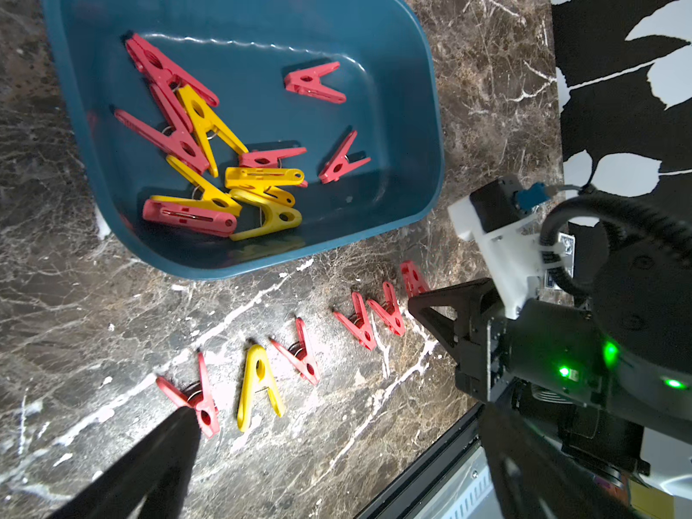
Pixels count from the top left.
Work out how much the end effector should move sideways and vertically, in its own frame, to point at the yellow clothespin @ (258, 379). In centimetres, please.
6.0 left, 9.5 down
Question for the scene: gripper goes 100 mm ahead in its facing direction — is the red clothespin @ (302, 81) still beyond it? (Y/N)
Y
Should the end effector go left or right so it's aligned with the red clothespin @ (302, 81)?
left
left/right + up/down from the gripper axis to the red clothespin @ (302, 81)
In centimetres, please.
2.8 left, 9.6 up
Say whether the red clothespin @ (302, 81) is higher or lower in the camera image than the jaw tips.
higher
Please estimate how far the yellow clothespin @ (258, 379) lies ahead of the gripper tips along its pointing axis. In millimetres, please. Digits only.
96
